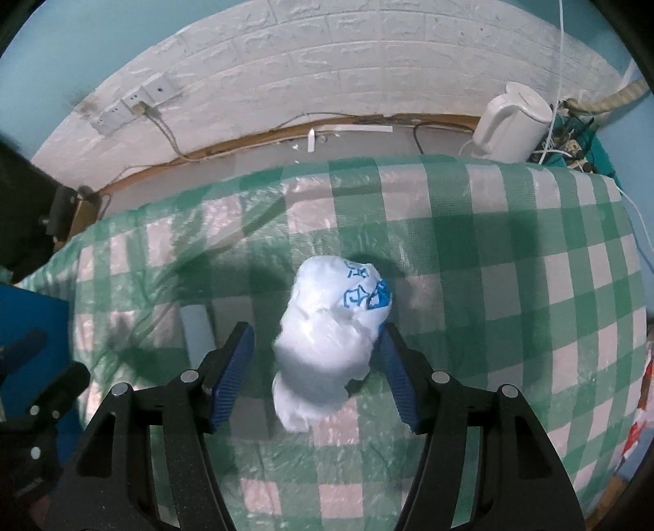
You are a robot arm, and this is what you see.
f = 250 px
From where this photo was taken, how far away is the surface at [514, 206]? [centimeters] No need to be exact. Number only.
=> 13
The surface at [503, 303] and the surface at [455, 151]: how much farther off is the second one? [centimeters] No need to be exact. Number only.
=> 42
What's the distance from my viewpoint to the surface at [314, 60]? [centimeters] No need to be exact. Number only.
=> 41
Depth of the surface at [520, 334] from the viewer? [centimeters] No need to be exact. Number only.
=> 12
Is the surface at [500, 127] at a shallower depth than the surface at [518, 384]? (yes/no)
=> no
Now find how far the surface at [520, 334] is from the surface at [500, 127]. [centimeters] No need to be exact. Number only.
=> 46
The surface at [518, 384] to the surface at [514, 206], how far? [centimeters] No need to be exact. Number only.
=> 12
